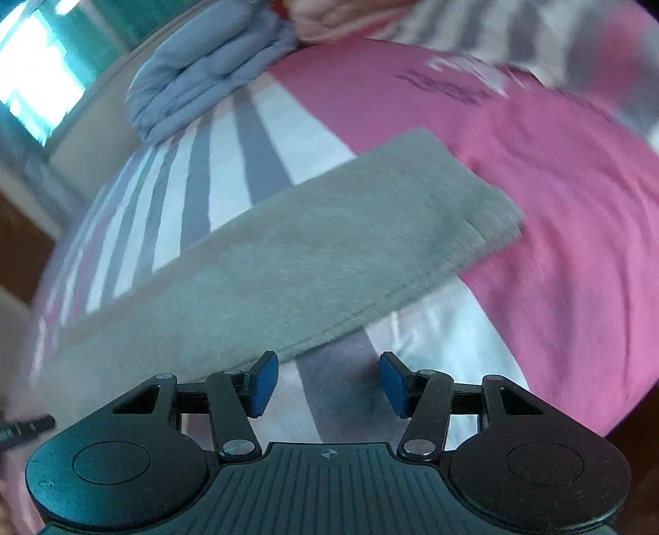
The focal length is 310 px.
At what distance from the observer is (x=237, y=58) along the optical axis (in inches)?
24.64

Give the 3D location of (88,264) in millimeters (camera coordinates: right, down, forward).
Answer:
(-530, -48, 513)

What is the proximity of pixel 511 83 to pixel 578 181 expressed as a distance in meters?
0.149

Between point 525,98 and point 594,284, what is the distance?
19.1 centimetres

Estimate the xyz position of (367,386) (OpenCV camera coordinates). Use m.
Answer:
(0.017, 0.049, 0.147)

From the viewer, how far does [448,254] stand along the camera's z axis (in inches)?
6.34

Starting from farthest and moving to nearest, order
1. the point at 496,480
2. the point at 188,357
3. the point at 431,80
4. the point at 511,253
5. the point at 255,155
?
the point at 255,155 > the point at 431,80 > the point at 188,357 > the point at 511,253 > the point at 496,480

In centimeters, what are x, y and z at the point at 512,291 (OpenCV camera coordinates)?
(9.3, 0.2, 14.0)

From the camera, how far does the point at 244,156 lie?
35.0cm

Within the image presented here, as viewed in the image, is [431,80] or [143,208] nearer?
[431,80]

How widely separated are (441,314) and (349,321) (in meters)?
0.049

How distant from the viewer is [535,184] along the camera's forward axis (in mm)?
160

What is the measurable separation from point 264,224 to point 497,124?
20.7 centimetres

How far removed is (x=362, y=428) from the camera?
136 mm

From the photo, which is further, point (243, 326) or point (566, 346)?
point (243, 326)

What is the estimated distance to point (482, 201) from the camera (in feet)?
0.551

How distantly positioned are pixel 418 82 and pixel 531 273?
255 millimetres

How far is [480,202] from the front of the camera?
0.552ft

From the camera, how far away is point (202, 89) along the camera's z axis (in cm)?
66.1

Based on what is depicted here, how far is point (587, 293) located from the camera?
0.120 m

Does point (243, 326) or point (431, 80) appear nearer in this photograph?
point (243, 326)

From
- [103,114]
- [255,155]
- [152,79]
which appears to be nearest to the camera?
[255,155]

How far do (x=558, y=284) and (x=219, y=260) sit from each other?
23.9 centimetres
